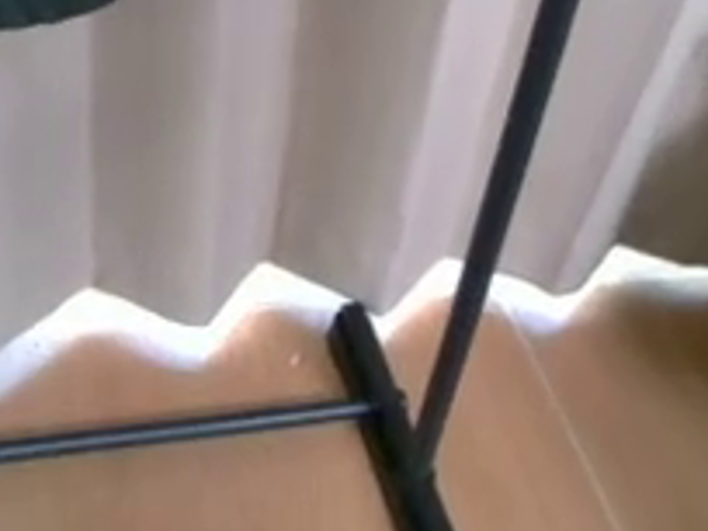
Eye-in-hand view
Looking at point column 702, row 345 and point column 321, row 411, the camera sits closer to point column 321, row 411.
The distance of point column 702, row 345 from point column 449, row 248 is about 11.1 inches.
Between point column 449, row 248 and point column 470, row 43, the one lying at greater depth is point column 449, row 248.
The camera is separated from point column 463, row 147 by 42.9 inches.
